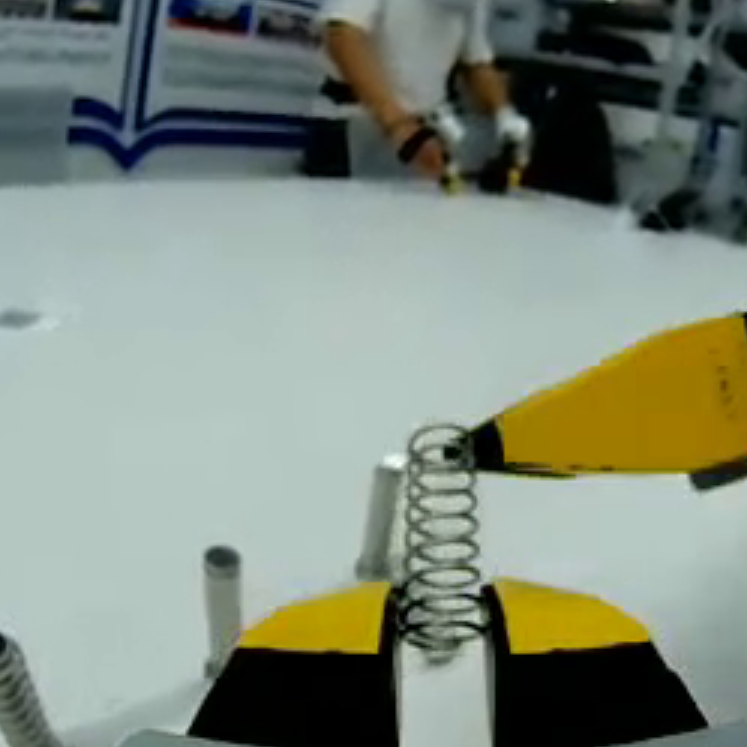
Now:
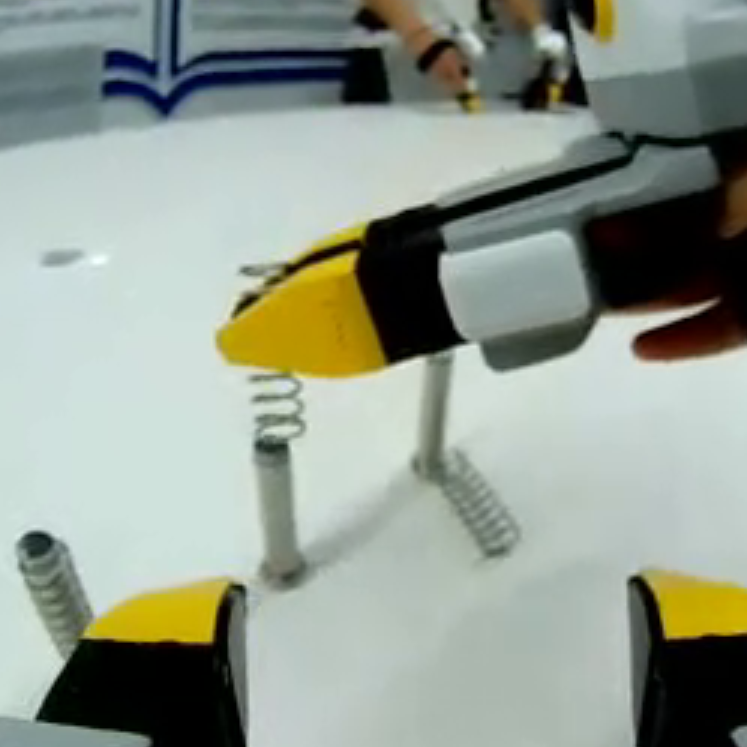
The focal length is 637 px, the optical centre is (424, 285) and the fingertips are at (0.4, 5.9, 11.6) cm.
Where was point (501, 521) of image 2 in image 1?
[442, 632]
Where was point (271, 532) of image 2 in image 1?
[217, 635]
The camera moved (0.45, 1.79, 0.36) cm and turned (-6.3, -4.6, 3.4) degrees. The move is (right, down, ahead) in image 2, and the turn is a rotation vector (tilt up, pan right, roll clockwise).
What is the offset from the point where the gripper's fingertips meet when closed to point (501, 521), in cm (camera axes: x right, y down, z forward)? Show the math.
Match in image 1: (442, 632)
Lens distortion: too large to triangulate
Depth by eye ≈ 22.8 cm
Right of the camera ≈ 2.9 cm
Down from the camera ≈ 8.9 cm
Offset = (right, down, depth) − fingertips = (2.9, 8.9, 22.8) − (0.4, 5.9, 11.6) = (2.5, 3.0, 11.2) cm
If I closed now, would that point be between the fingertips? no
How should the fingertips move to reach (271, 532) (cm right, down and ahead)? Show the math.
Match in image 1: (217, 635)
Lens distortion: too large to triangulate
Depth by eye ≈ 19.1 cm
Right of the camera ≈ -5.0 cm
Down from the camera ≈ 8.0 cm
Offset = (right, down, depth) − fingertips = (-5.0, 8.0, 19.1) − (0.4, 5.9, 11.6) = (-5.4, 2.1, 7.5) cm
If I closed now, would that point be between the fingertips? no
